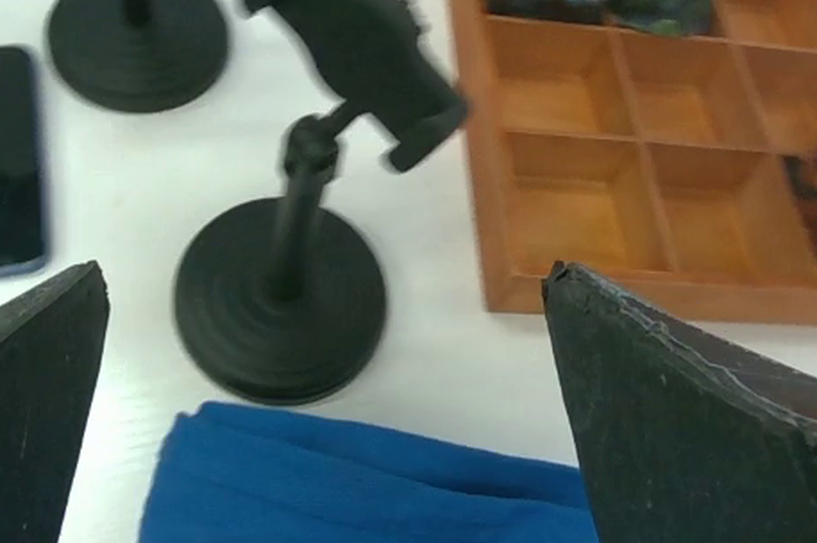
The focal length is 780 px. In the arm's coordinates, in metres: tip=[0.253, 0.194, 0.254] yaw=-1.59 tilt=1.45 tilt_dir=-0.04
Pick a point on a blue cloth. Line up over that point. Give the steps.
Blue cloth: pixel (313, 515)
Spot straight below the gripper: (249, 486)
Error right in the picture ~ 0.026 m
Error up in the picture ~ -0.010 m
Picture right, in the arm's axes = (cos(yaw), sin(yaw)) = (cos(-1.59), sin(-1.59)) = (-0.019, -1.000)
Picture up, in the arm's axes = (-sin(yaw), cos(yaw)) = (1.000, -0.019)
Move = error right * picture right + error up * picture up = 0.026 * (-0.019, -1.000) + (-0.010) * (1.000, -0.019) = (-0.010, -0.026) m
Target = tip + move = (0.253, 0.194) + (-0.010, -0.026) = (0.243, 0.168) m
Length of the move = sqrt((-0.010)**2 + (-0.026)**2) = 0.028 m
Lined up to begin with (within 0.02 m)? 0.028 >= 0.02, so no
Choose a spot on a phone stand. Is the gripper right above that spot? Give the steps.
Phone stand: pixel (277, 279)
Spot straight below the gripper: (249, 486)
Error right in the picture ~ 0.009 m
Error up in the picture ~ 0.098 m
Picture right, in the arm's axes = (cos(yaw), sin(yaw)) = (cos(-1.59), sin(-1.59)) = (-0.019, -1.000)
Picture up, in the arm's axes = (-sin(yaw), cos(yaw)) = (1.000, -0.019)
Move = error right * picture right + error up * picture up = 0.009 * (-0.019, -1.000) + 0.098 * (1.000, -0.019) = (0.098, -0.011) m
Target = tip + move = (0.253, 0.194) + (0.098, -0.011) = (0.351, 0.183) m
Length of the move = sqrt(0.098**2 + (-0.011)**2) = 0.099 m
Lined up (within 0.02 m)? 0.099 >= 0.02, so no
